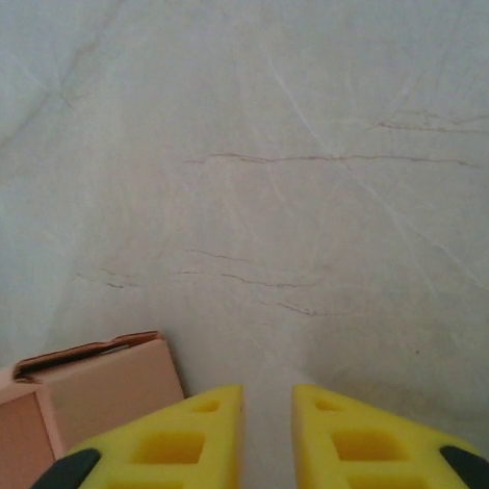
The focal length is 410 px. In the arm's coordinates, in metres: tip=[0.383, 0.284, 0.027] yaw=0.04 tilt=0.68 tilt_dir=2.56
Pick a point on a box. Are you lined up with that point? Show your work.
Box: pixel (0, 432)
Spot straight below the gripper: (295, 384)
Offset right in the picture ≈ -0.134 m
Offset up in the picture ≈ -0.046 m
Picture right, in the arm's axes = (cos(yaw), sin(yaw)) = (cos(0.04), sin(0.04)) = (0.999, 0.040)
Picture up, in the arm's axes = (-sin(yaw), cos(yaw)) = (-0.040, 0.999)
Move = offset right × picture right + offset up × picture up = -0.134 × (0.999, 0.040) + (-0.046) × (-0.040, 0.999) = (-0.132, -0.051) m
Goal = tip + move = (0.383, 0.284) + (-0.132, -0.051) = (0.251, 0.233) m
Distance to move = √((-0.132)² + (-0.051)²) = 0.142 m
Lined up (within 0.02 m)? 0.142 ≥ 0.02, so no
